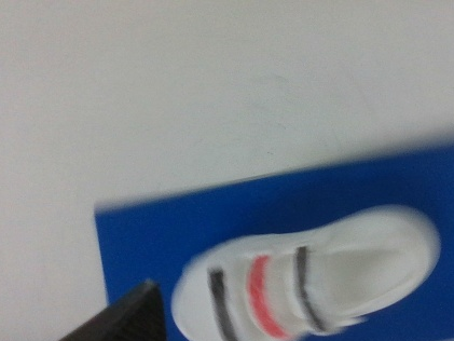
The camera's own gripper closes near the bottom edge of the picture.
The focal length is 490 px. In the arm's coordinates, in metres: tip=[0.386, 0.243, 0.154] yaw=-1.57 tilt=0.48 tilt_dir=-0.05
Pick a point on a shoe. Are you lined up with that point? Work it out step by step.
Shoe: at (306, 282)
Going straight down, the gripper lands at: (292, 296)
Gap right in the image ≈ 0.007 m
Gap up in the image ≈ 0.007 m
Image right, in the arm's axes = (cos(yaw), sin(yaw)) = (cos(-1.57), sin(-1.57)) = (0.001, -1.000)
Image up, in the arm's axes = (-sin(yaw), cos(yaw)) = (1.000, 0.001)
Move = gap right * image right + gap up * image up = 0.007 * (0.001, -1.000) + 0.007 * (1.000, 0.001) = (0.007, -0.007) m
Target = tip + move = (0.386, 0.243) + (0.007, -0.007) = (0.393, 0.236) m
Distance to move = sqrt(0.007^2 + (-0.007)^2) = 0.010 m
Lined up (within 0.02 m)? 0.010 < 0.02, so yes
